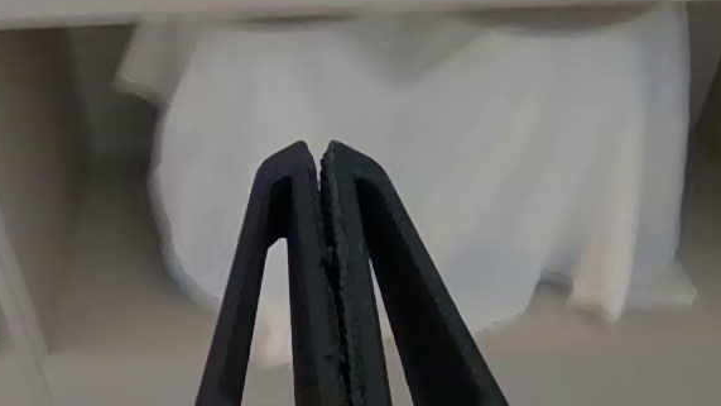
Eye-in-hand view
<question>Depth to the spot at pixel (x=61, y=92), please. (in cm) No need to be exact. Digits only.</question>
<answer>90</answer>
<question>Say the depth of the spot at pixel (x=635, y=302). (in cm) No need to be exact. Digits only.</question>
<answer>92</answer>
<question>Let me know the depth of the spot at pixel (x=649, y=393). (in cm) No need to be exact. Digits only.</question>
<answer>97</answer>
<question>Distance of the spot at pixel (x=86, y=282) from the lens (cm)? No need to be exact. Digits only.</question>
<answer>89</answer>
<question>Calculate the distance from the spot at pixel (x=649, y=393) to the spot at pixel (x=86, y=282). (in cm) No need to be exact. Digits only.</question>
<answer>64</answer>
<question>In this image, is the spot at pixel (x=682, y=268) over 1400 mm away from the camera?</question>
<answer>Nope.</answer>
